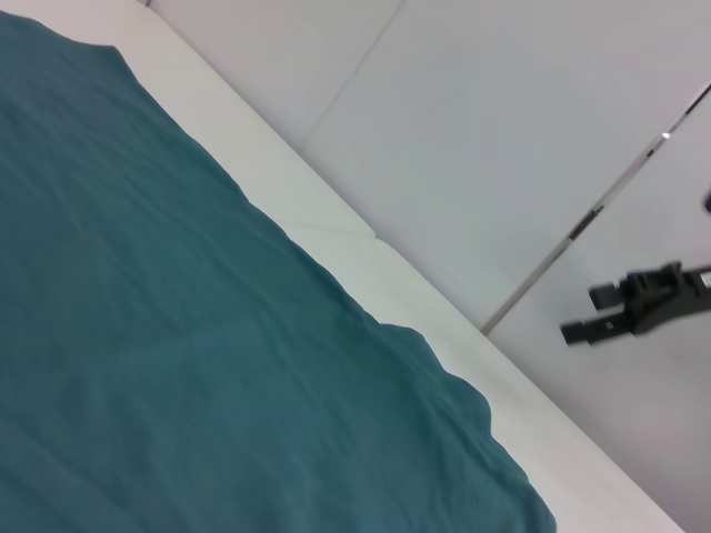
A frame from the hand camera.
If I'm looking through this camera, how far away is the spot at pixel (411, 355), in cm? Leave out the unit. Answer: 60.2
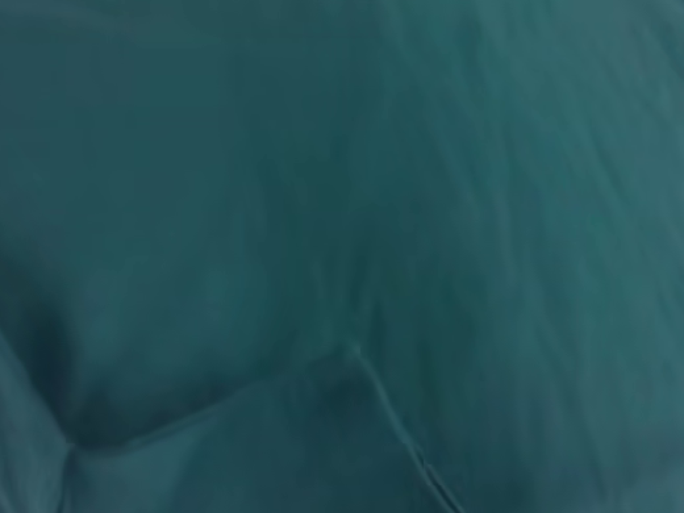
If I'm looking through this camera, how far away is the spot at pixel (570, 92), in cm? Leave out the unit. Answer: 43.5
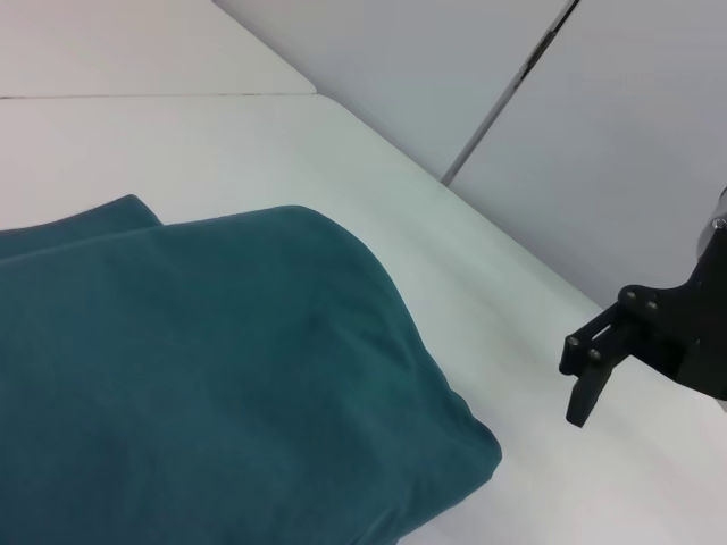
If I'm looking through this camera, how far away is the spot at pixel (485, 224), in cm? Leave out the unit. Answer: 79.3
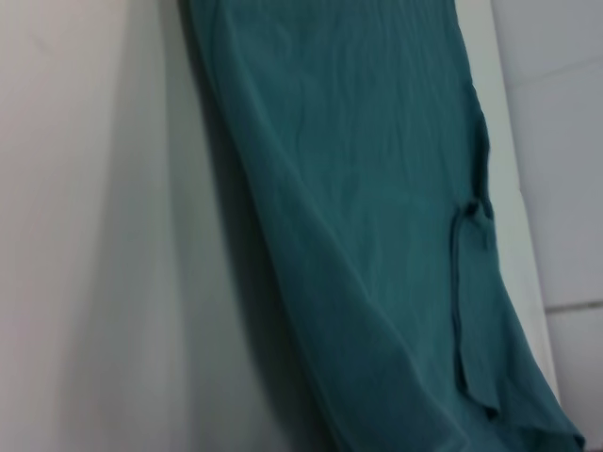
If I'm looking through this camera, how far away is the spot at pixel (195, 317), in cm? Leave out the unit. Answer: 20.3
